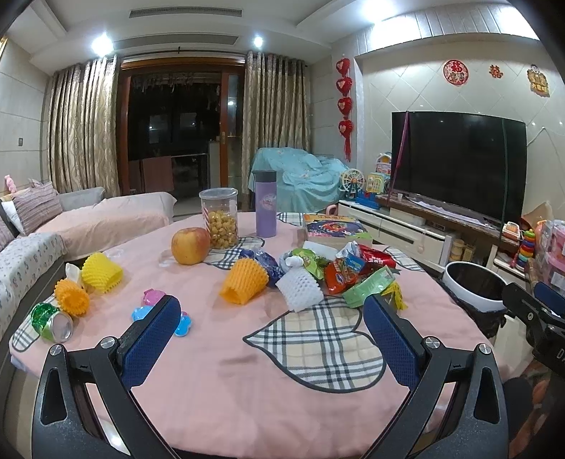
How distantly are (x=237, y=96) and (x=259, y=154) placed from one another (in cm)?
95.5

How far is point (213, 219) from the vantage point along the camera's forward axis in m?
0.555

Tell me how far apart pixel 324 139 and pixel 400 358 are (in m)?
3.034

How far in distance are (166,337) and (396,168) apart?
187.7 cm

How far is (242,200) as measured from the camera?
289.2 centimetres

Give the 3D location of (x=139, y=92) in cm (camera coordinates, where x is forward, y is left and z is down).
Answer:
(235.1, 213.4, -211.2)

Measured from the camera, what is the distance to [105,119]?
5.499ft

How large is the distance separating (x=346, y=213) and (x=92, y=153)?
2.903m

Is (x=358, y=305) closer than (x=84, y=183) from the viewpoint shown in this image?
Yes

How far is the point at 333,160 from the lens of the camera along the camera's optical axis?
7.793ft

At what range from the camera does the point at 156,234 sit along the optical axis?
63.0cm

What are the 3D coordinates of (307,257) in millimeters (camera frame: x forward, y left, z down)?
(383, -43, 48)

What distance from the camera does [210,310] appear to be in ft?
1.085

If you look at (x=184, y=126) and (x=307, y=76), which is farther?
(x=184, y=126)

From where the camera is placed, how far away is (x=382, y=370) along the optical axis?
22.0 centimetres

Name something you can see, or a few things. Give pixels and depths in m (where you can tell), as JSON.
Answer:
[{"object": "boxed game", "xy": [333, 228], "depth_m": 0.604}, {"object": "yellow foam net", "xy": [101, 272]}, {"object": "apple", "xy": [191, 245], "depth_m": 0.451}, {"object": "white foam net", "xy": [299, 288]}, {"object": "orange foam fruit net", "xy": [72, 296]}, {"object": "purple bottle", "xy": [266, 203], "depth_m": 0.631}]

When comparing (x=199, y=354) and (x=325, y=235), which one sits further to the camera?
(x=325, y=235)

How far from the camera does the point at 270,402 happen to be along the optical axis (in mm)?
182
